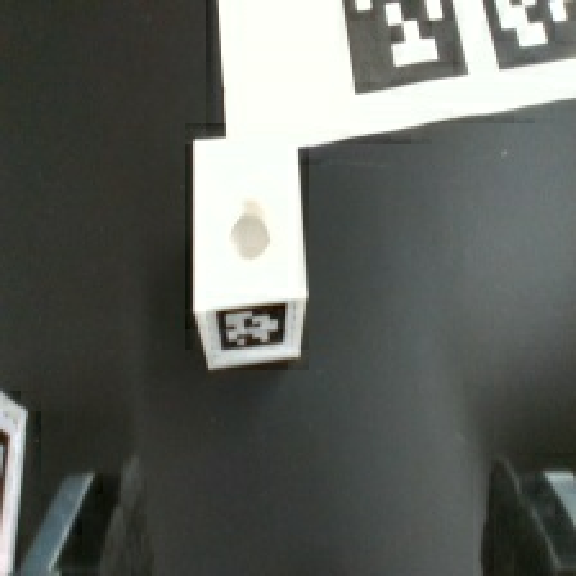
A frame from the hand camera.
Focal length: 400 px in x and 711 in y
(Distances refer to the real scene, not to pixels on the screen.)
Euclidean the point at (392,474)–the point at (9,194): 5.7 in
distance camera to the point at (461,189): 6.1 in
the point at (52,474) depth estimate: 4.9 in
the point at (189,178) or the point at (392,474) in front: the point at (392,474)
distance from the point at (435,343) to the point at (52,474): 4.9 in
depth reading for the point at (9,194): 5.8 in
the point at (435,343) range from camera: 5.5 in
